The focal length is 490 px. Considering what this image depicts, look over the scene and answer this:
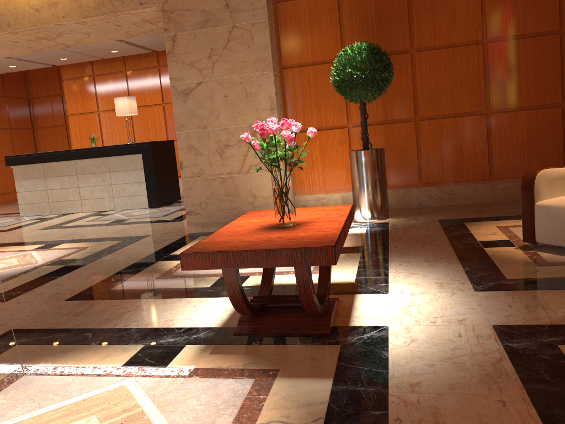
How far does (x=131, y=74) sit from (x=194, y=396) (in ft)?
32.1

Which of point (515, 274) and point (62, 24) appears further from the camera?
point (62, 24)

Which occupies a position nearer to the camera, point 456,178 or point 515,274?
point 515,274

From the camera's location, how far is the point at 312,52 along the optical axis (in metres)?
6.00

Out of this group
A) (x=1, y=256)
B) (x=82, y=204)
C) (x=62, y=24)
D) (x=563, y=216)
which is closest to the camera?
(x=563, y=216)

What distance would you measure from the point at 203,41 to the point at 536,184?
4069 millimetres

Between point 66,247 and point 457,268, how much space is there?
4.29 meters

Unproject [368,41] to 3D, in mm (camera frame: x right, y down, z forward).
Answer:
(1031, -1799, 5838)

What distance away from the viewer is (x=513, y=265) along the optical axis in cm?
334

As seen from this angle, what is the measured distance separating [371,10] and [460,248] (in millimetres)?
3232

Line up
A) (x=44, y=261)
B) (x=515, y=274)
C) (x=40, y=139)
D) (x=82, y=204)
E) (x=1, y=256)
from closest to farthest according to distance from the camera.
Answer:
(x=515, y=274)
(x=44, y=261)
(x=1, y=256)
(x=82, y=204)
(x=40, y=139)

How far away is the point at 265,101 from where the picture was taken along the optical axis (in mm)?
5873

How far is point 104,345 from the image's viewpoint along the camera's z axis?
8.64 ft

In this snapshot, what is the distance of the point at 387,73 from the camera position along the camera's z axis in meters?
5.13

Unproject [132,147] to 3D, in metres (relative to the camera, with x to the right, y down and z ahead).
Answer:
(-2.56, -0.77, 8.36)

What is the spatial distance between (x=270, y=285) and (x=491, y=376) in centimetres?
141

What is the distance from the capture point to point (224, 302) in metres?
3.15

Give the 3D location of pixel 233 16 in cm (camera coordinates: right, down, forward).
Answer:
(-59, -209, 582)

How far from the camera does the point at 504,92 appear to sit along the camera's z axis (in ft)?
18.4

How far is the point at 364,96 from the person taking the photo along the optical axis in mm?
5303

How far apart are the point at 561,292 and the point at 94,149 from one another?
765 cm

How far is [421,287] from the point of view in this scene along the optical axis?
3.07 m

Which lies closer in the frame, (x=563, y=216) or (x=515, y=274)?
(x=515, y=274)
